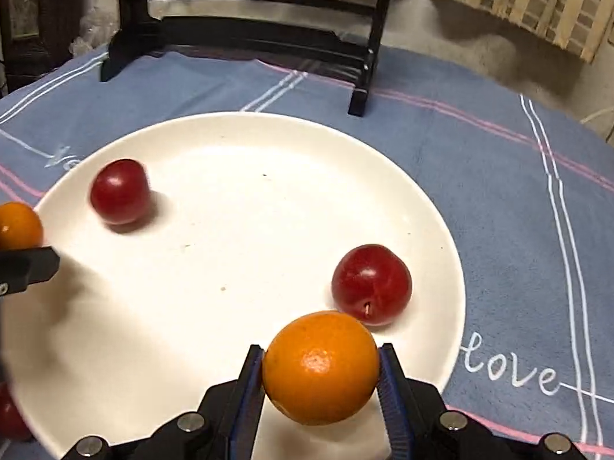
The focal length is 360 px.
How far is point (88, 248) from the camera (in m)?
0.19
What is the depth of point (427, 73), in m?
0.43
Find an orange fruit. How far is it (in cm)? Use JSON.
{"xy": [320, 371], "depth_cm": 10.0}
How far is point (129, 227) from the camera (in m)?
0.20
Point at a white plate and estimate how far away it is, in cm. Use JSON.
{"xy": [149, 316], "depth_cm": 17.1}
